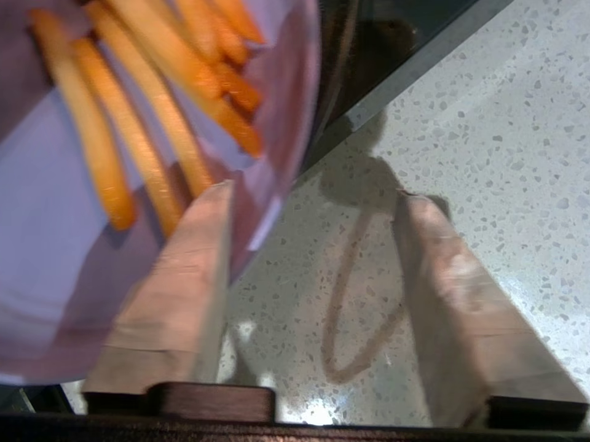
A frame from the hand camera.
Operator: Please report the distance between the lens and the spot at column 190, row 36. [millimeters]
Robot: 146 mm
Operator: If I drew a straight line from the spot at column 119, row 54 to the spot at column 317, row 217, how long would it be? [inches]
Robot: 4.4 in
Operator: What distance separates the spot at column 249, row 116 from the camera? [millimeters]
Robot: 138 mm
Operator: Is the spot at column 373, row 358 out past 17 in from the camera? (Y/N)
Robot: N
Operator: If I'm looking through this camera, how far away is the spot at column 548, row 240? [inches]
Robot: 6.8 in
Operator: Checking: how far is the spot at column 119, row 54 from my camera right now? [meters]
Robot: 0.153 m
